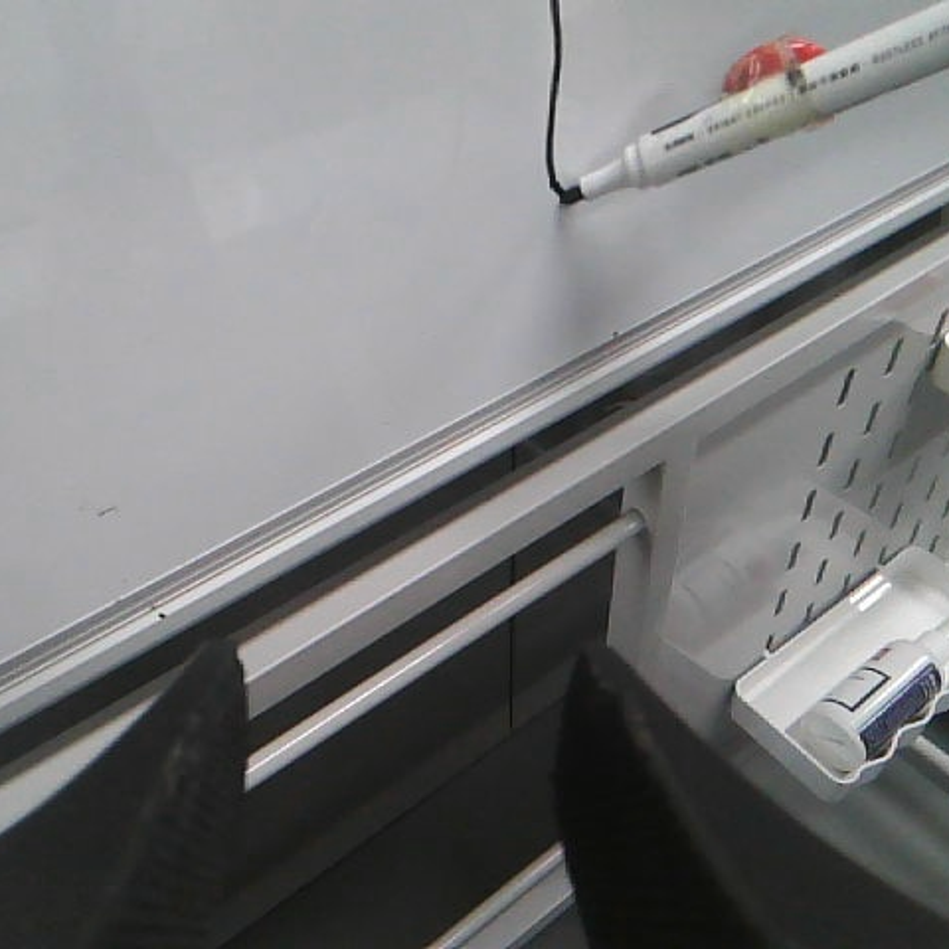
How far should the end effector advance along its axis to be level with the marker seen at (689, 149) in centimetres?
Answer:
17.0 cm
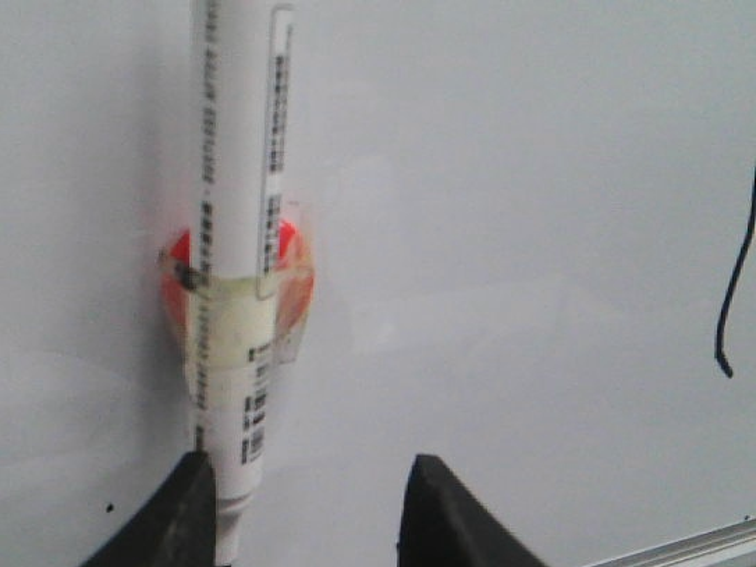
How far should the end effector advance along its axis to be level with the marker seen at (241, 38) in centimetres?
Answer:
0.7 cm
